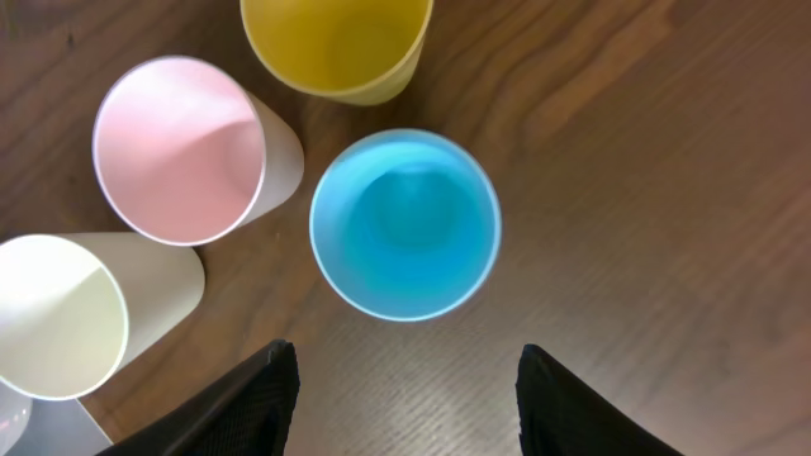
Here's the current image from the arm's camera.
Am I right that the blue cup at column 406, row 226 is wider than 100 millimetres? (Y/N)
N
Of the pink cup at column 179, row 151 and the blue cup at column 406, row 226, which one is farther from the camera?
The blue cup
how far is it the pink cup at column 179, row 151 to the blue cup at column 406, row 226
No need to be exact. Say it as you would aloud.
One hundred twenty-eight millimetres
